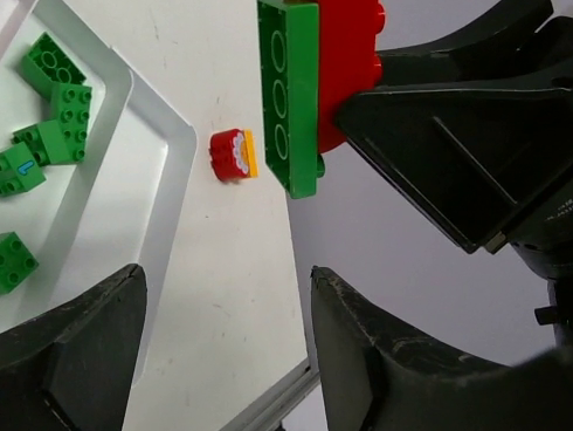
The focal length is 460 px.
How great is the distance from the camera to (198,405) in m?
0.502

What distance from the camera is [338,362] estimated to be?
0.342 feet

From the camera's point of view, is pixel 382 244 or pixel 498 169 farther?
pixel 382 244

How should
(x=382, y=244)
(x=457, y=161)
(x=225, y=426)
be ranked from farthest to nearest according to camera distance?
(x=382, y=244) > (x=225, y=426) > (x=457, y=161)

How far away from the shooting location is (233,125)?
642mm

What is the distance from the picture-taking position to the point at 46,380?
7.2 cm

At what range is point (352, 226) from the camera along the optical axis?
2.577ft

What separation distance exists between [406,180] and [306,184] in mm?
37

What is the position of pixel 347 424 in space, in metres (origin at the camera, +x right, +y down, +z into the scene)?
(0.013, 0.043, 0.095)

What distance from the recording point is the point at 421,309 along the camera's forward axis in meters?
0.749

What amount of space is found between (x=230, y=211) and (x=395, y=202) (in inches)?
11.28

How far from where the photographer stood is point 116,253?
0.418 meters

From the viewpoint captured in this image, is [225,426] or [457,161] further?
[225,426]

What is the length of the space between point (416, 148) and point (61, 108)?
0.964 feet

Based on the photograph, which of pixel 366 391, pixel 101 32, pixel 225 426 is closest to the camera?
pixel 366 391

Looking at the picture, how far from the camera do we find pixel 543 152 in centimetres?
17.9

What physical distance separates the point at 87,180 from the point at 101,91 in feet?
0.345

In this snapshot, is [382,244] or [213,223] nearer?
[213,223]

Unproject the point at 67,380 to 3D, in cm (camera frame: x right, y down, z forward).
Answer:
(-4.0, 3.0, 8.0)

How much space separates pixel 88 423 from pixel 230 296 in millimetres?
499

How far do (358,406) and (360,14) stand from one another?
0.109 metres

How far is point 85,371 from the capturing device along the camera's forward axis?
0.295 feet

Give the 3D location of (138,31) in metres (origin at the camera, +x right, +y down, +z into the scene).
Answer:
(-0.160, -0.199, 0.485)
